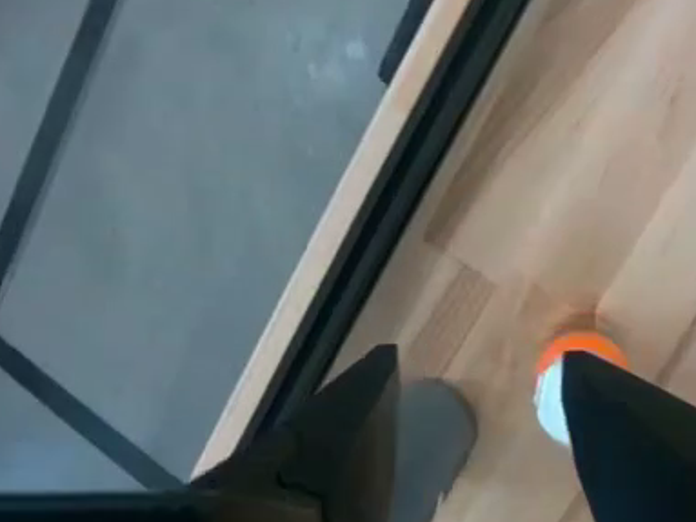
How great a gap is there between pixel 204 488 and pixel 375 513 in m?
0.03

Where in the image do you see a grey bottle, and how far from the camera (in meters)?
(435, 437), 0.237 meters

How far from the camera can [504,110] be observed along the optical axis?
0.886ft

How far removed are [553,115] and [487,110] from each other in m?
0.03

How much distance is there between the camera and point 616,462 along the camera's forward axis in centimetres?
7.8

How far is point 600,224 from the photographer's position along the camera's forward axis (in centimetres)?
25.4

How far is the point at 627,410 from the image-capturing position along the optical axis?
74mm

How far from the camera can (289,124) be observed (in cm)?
129.5

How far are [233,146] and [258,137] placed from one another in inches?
2.60

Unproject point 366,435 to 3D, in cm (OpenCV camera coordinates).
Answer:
(0.3, 2.3, 7.7)

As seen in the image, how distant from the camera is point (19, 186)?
1603 mm

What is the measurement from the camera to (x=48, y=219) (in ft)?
5.15

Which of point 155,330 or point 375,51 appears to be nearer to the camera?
point 375,51

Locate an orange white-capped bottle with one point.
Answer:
[551, 406]

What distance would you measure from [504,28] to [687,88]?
0.09 meters

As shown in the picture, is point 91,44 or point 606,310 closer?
point 606,310

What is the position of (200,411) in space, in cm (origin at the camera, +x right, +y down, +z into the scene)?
(-33.5, 35.0, 141.3)

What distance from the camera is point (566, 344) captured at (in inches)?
7.64

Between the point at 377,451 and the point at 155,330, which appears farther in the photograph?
the point at 155,330
